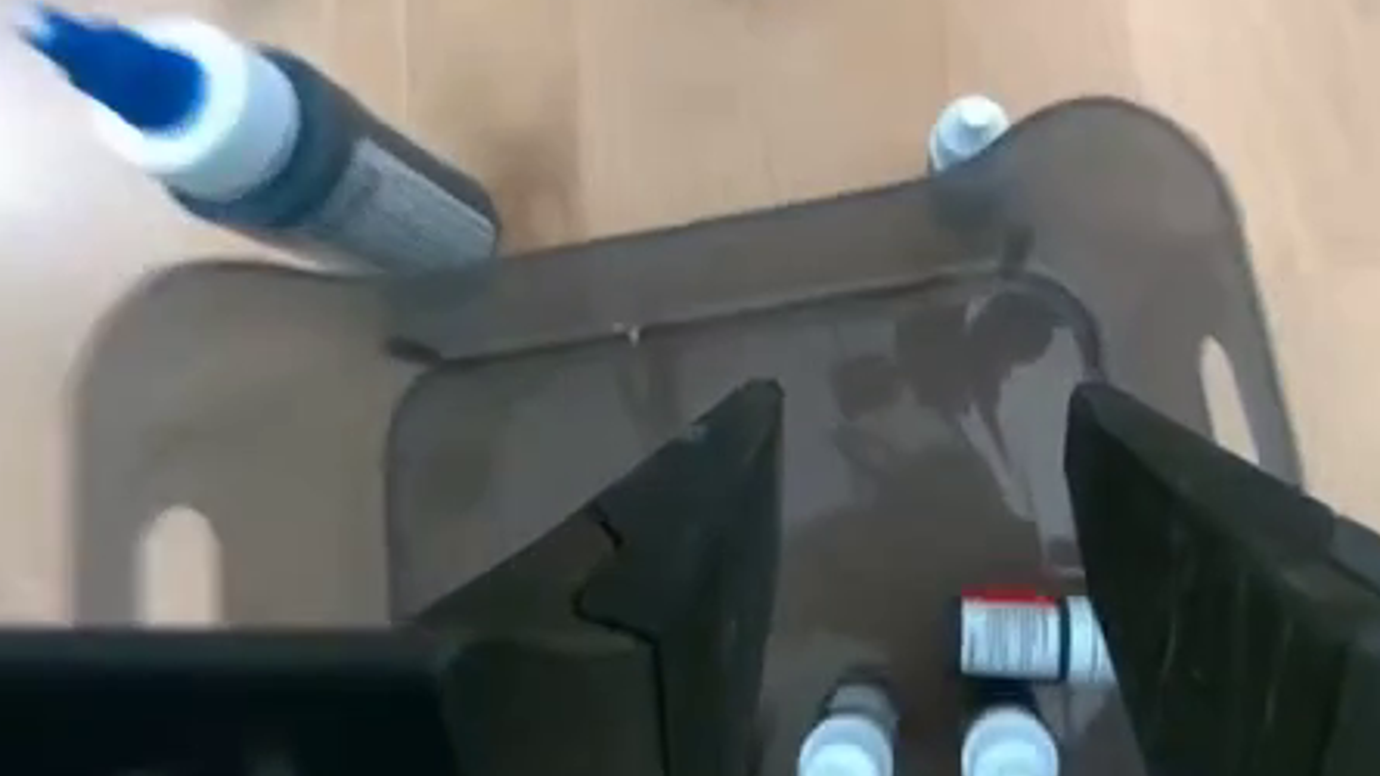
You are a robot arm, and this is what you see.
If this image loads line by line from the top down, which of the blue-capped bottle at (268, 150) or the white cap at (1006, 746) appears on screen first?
the blue-capped bottle
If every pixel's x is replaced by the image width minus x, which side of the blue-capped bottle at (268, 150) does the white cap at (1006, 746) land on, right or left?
left
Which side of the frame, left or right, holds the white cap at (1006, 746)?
right
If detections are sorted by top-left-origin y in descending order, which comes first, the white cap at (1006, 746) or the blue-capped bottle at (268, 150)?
the white cap
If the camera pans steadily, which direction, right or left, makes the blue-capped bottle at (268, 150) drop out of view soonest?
right
